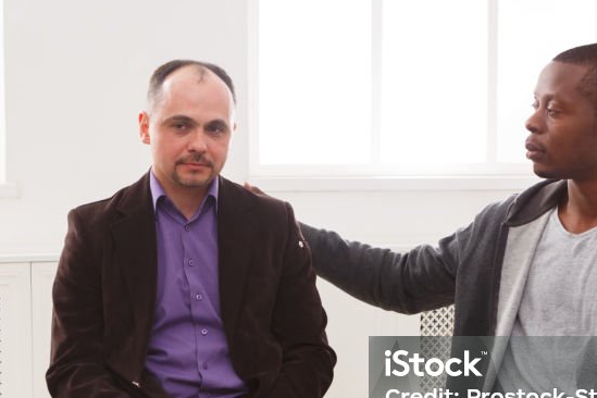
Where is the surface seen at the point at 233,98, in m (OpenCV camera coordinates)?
(-0.15, -0.22, 2.25)

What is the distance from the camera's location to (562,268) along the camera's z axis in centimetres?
211

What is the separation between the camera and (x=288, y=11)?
3.68 meters

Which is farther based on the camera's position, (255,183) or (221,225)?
(255,183)

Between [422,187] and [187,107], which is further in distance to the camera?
[422,187]

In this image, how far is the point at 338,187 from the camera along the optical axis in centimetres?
343

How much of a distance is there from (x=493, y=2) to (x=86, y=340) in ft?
7.91

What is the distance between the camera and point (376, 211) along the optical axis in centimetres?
349

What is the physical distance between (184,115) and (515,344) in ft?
2.79

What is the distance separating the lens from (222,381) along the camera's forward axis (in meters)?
2.07

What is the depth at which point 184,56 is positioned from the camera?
3.18 metres

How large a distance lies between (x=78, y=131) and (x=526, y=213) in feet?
4.85

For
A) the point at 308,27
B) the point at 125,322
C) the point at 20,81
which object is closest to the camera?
the point at 125,322

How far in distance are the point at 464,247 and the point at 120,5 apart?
1.44 m

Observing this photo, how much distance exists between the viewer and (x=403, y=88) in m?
3.82

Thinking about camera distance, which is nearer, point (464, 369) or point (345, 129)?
point (464, 369)

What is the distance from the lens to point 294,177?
135 inches

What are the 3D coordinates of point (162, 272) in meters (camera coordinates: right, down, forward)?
(-0.29, 0.16, 2.12)

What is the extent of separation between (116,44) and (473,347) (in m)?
1.54

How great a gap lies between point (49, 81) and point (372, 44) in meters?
1.25

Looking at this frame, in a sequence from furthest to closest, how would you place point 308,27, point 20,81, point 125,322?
1. point 308,27
2. point 20,81
3. point 125,322

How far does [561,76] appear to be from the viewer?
2182mm

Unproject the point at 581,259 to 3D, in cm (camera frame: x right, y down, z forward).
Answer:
(58, 13, 209)
